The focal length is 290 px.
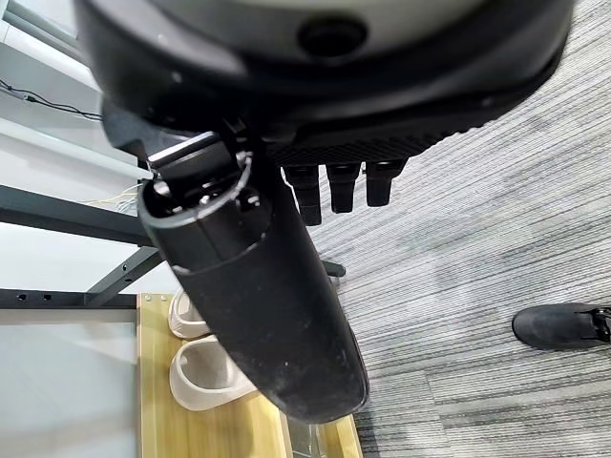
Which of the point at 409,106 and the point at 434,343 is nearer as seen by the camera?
the point at 409,106

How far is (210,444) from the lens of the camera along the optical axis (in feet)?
1.436

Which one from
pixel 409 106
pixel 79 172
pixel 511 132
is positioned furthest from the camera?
pixel 79 172

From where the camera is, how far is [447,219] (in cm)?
60.1

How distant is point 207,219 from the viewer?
0.188 ft

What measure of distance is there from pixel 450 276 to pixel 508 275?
0.095 meters

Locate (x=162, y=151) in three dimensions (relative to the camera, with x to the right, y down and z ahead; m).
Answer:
(-0.028, -0.017, 0.057)

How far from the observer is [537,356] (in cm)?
46.8

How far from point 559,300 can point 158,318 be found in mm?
698

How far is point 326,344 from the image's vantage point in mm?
88

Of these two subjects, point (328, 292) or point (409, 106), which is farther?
point (328, 292)

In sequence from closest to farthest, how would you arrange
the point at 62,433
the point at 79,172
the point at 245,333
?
the point at 245,333
the point at 62,433
the point at 79,172

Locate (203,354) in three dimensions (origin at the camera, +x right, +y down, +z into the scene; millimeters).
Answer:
(-147, 173, 425)

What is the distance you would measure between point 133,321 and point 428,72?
2.082 ft

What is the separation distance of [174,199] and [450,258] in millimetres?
614

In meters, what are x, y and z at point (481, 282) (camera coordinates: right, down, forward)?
(0.334, 0.085, 0.538)

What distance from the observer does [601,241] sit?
1.469 feet

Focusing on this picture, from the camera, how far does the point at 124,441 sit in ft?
1.484

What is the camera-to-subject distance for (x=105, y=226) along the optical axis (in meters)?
0.342

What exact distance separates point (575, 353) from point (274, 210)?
59.7 cm

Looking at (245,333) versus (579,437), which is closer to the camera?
(245,333)

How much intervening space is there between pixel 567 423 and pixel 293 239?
2.013ft

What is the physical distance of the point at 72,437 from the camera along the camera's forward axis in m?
0.416
